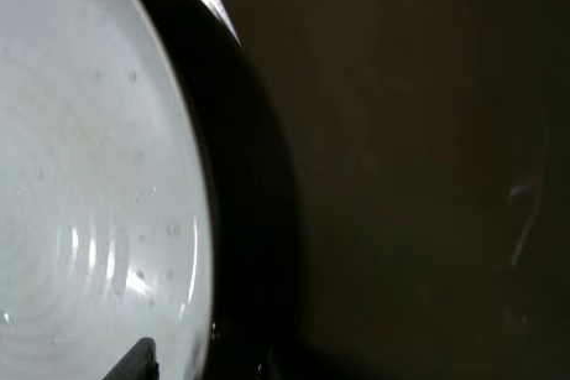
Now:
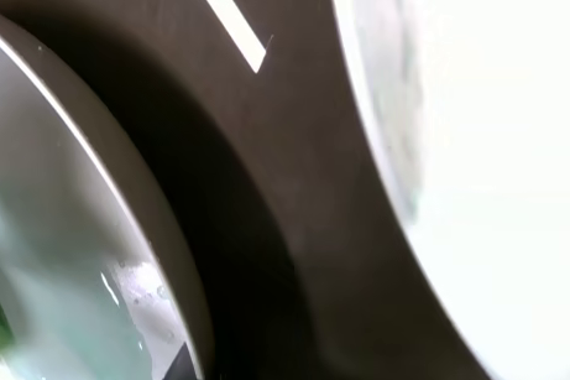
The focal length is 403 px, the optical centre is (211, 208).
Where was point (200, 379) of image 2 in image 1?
on the gripper
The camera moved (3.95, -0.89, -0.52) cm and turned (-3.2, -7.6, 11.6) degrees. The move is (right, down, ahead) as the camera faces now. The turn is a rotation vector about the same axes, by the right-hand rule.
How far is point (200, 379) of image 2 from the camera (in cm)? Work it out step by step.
In image 1: it moves with the camera, so can't triangulate
Estimated depth ≈ 7.6 cm
